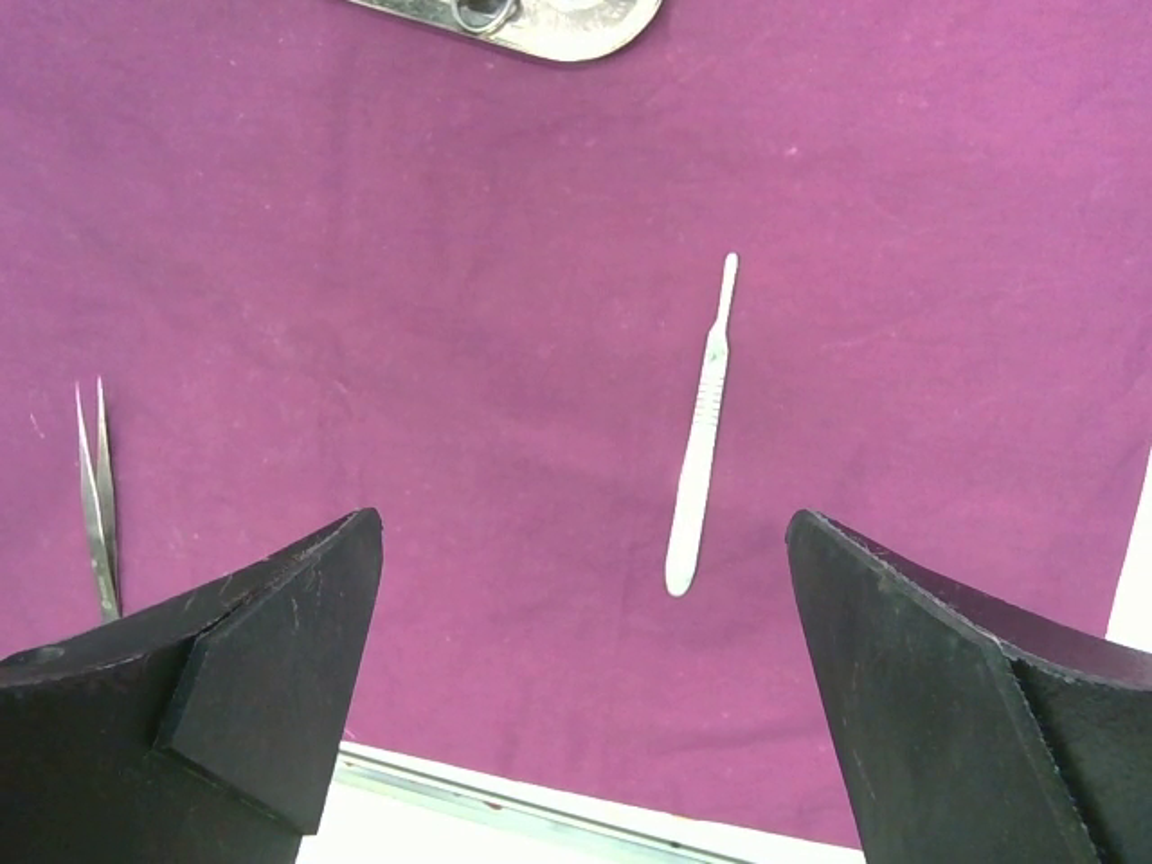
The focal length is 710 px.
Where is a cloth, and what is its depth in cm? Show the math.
Position in the image: (373, 260)
Edge pixels: (576, 67), (576, 791)
Span in pixels = 791 - 67 = 724 px
Actual span ≈ 30.2 cm
Depth = focal length · actual span / span in pixels = 710 · 30.2 / 724 = 29.6 cm
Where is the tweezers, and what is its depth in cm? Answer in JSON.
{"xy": [98, 495], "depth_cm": 33.9}
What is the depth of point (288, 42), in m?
0.282
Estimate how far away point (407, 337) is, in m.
0.294
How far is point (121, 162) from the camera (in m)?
0.305
